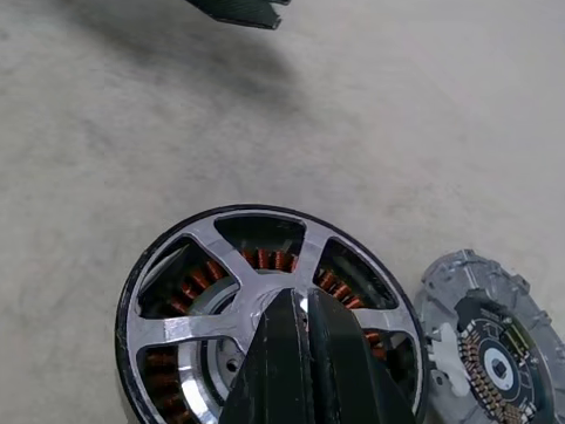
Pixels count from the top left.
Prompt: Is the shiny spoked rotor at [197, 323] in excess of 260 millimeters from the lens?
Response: Nope.

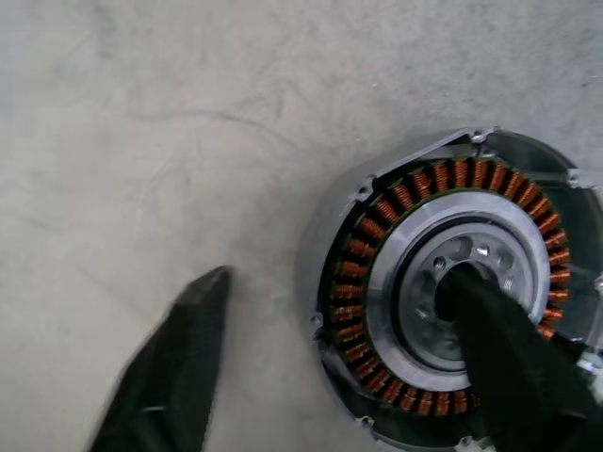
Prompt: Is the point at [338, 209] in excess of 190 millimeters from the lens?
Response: Nope.

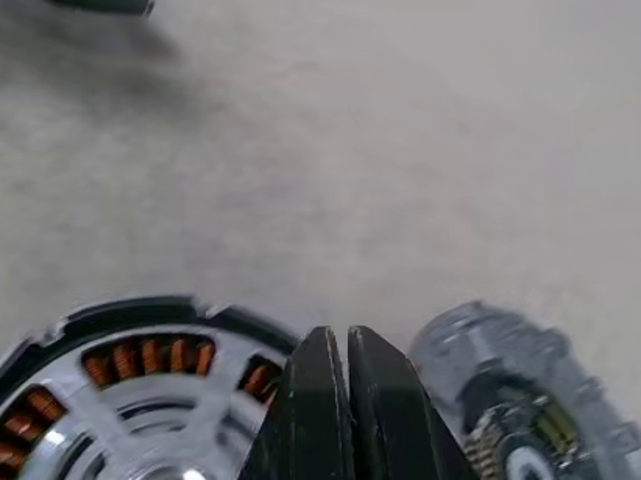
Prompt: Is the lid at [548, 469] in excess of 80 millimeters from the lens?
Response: Yep.

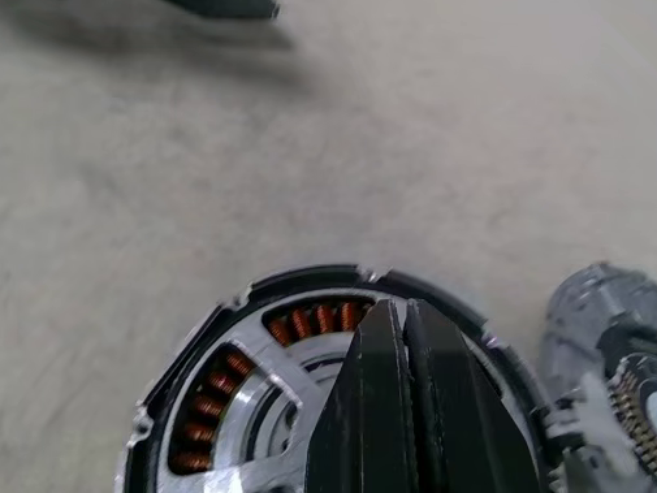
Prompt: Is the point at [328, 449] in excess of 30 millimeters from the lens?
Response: Yep.

